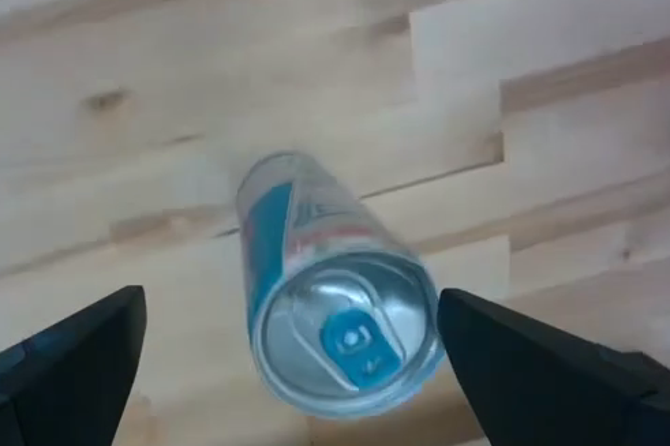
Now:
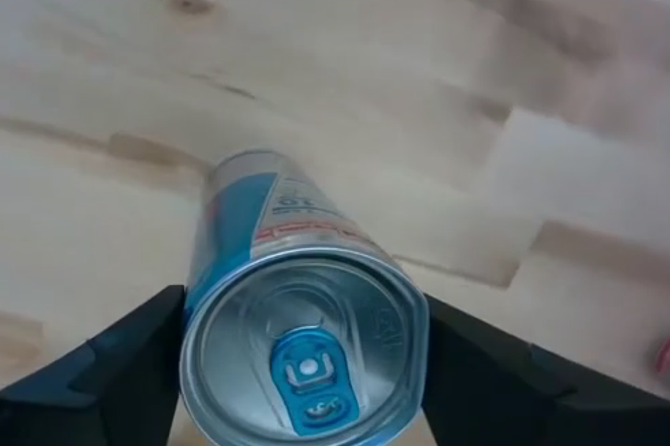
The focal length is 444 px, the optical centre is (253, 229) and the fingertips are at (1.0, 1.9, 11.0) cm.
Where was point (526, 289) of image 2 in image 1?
[521, 151]
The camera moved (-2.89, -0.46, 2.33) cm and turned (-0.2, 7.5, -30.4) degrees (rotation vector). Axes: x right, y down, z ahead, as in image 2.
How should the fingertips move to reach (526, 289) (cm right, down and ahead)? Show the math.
Same point in image 1: (521, 151)
Lens distortion: small
With the camera's turn undone = (521, 151) rotated by (0.2, -7.5, 30.4) degrees = (452, 277)
Disparity in x = 452 - 526 = -74 px
Pixels from centre = 452 - 253 = 199 px
Depth = (focal length * move right - pixels from centre * move ahead) / disparity = (444 * (-2.89) - 199 * 2.33) / (-74) = (-1283.16 - 463.67) / (-74) = -1746.83 / (-74) = 23.6 cm
Right of the camera: about 14.7 cm
Down from the camera: about 3.3 cm
Offset = (right, down, depth) - fingertips = (14.7, 3.3, 23.6) - (1.0, 1.9, 11.0) = (13.7, 1.4, 12.6) cm
Between the fingers? no
